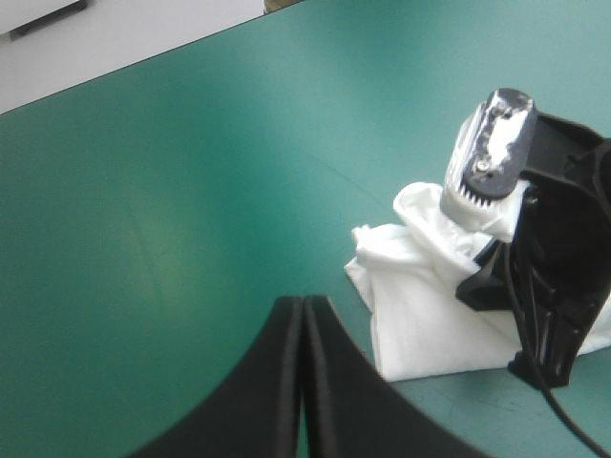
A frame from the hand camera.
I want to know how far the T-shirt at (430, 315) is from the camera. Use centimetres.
37.4 centimeters.
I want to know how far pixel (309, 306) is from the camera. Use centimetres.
10.8 centimeters.
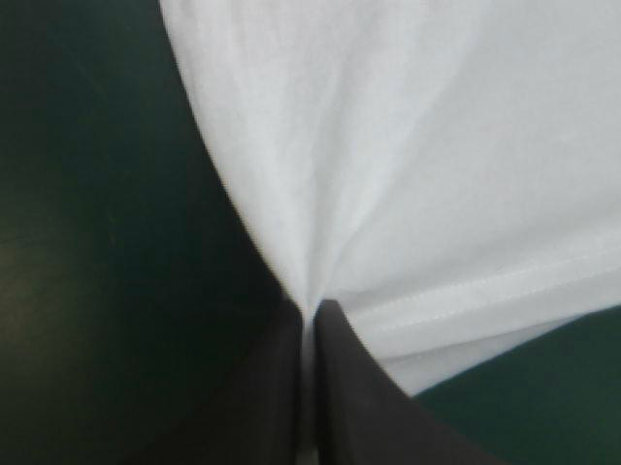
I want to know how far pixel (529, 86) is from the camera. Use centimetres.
16.1 centimeters.
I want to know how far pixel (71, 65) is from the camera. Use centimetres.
13.8 centimeters.
